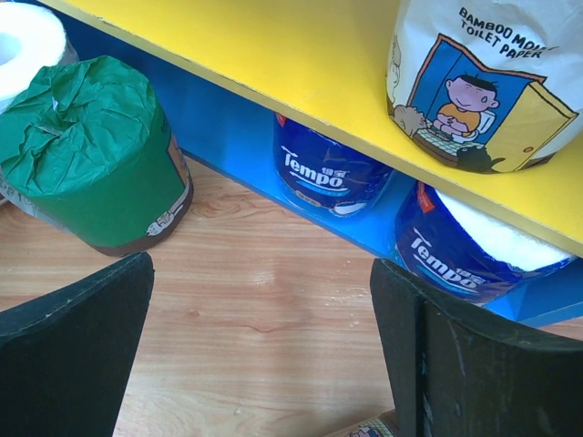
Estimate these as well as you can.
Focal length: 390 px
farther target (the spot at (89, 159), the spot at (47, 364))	The spot at (89, 159)
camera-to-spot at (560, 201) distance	8.9 inches
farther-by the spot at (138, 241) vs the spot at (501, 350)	10.3 inches
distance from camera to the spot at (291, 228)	14.4 inches
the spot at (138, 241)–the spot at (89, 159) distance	3.8 inches
